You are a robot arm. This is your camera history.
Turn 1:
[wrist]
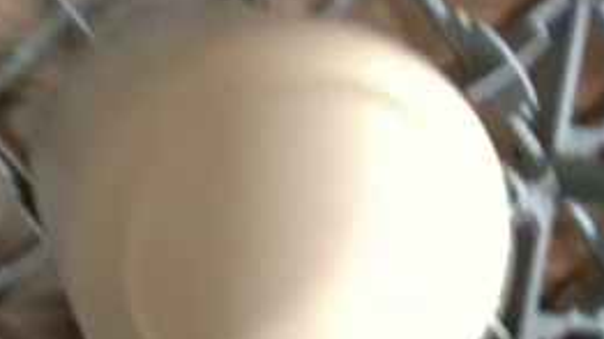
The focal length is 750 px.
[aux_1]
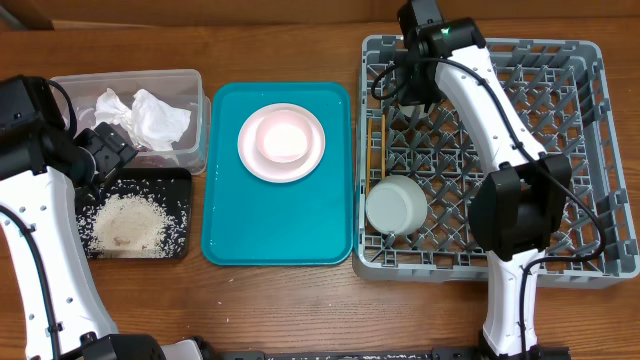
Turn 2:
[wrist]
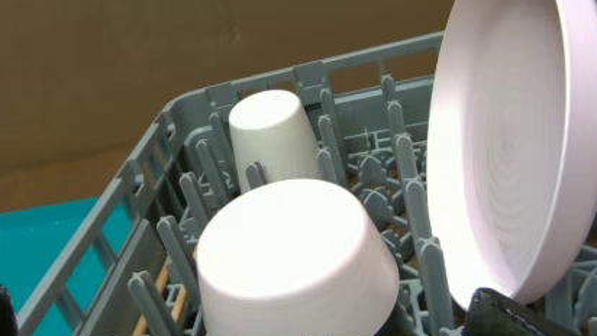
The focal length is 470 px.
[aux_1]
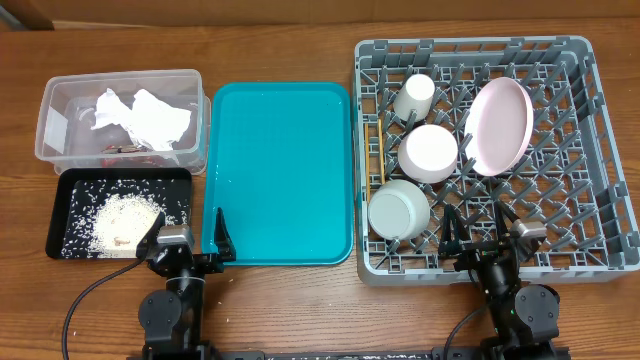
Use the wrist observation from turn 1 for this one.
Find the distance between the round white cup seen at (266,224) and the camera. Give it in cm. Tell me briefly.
Roughly 8.8 cm from the viewpoint.

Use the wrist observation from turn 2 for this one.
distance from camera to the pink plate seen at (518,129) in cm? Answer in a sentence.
That's 26.9 cm.

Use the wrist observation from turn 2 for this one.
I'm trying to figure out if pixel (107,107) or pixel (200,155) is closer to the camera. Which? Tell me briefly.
Looks like pixel (200,155).

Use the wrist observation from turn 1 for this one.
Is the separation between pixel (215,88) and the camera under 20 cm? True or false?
True

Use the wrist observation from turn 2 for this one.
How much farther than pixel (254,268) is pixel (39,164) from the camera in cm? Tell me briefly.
Around 46.7 cm deeper.

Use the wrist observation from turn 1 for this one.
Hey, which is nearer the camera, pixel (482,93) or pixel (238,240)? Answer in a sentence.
Pixel (238,240) sits closer.

